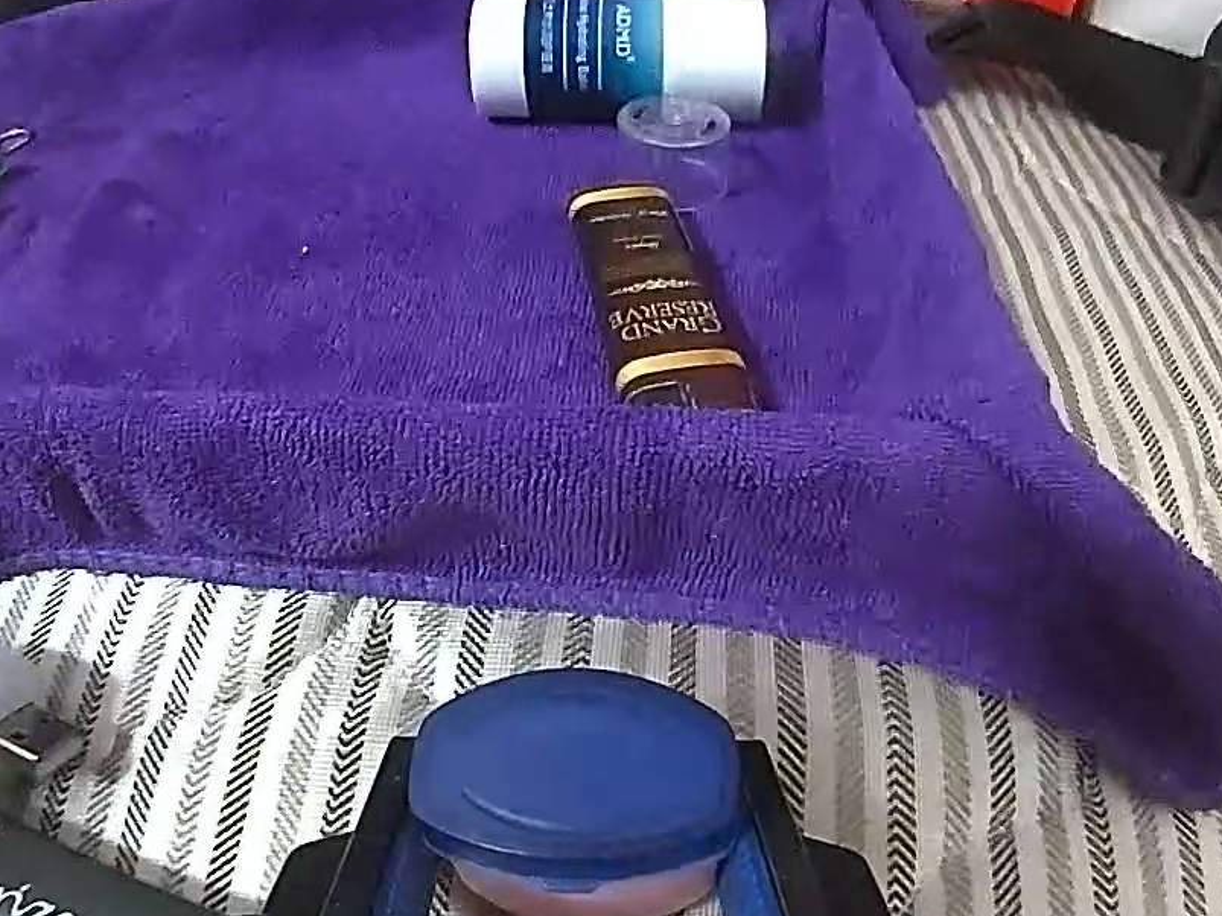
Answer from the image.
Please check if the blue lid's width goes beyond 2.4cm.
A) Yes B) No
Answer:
A
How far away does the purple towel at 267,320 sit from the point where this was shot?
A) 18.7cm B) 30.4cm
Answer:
A
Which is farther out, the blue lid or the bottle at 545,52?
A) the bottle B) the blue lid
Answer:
A
